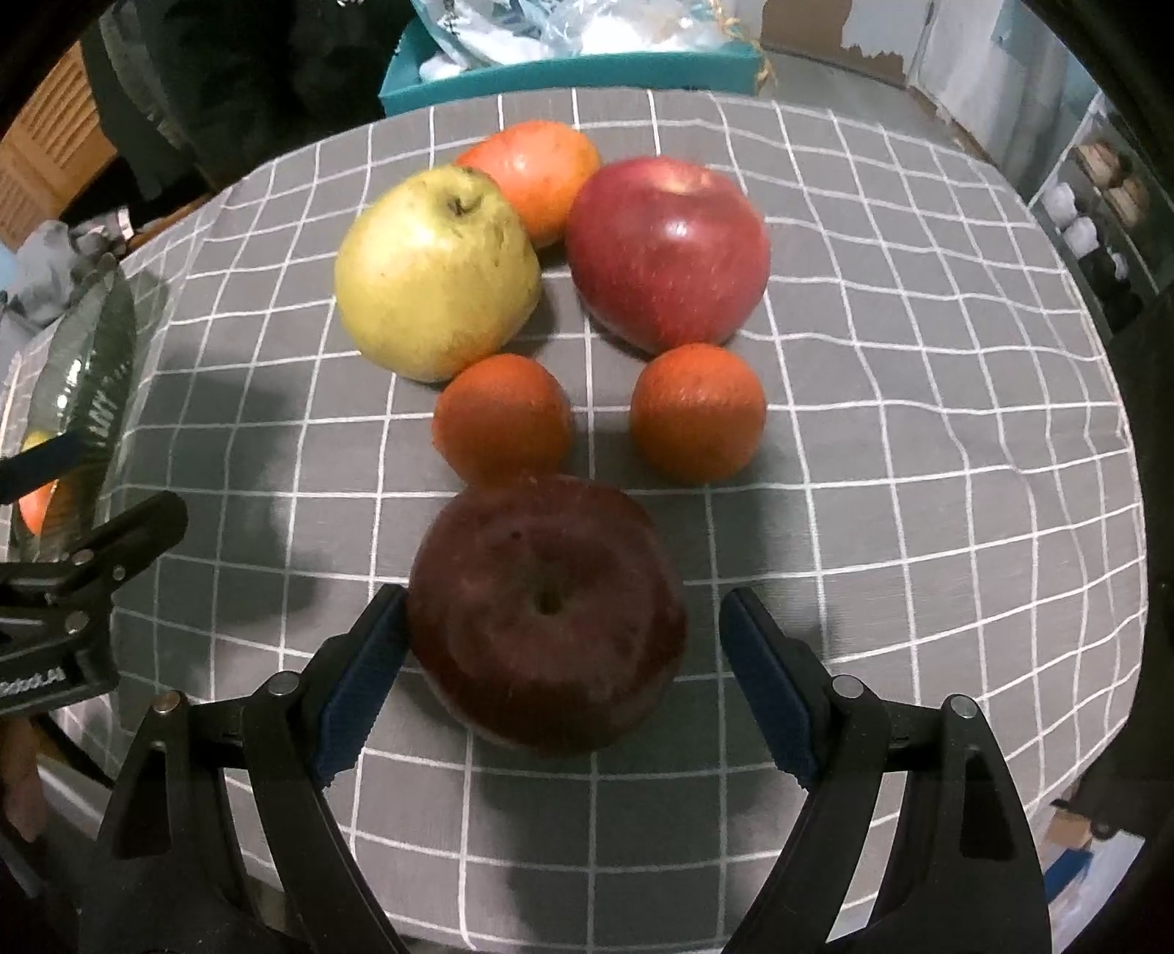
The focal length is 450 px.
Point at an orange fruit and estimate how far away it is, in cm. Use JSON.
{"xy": [698, 402], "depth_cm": 12.6}
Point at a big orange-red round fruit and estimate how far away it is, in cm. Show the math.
Location: (503, 422)
Edge pixels: (432, 433), (569, 404)
Span in pixels = √((569 - 432)² + (433 - 404)²) = 140 px
Physical span ≈ 4.3 cm
Depth = focal length × physical span / span in pixels = 450 × 4.3 / 140 = 13.8 cm
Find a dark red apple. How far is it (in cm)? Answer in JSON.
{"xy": [544, 591], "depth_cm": 9.2}
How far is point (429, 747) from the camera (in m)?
0.128
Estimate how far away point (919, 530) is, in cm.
13.8
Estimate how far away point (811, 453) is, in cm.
15.4
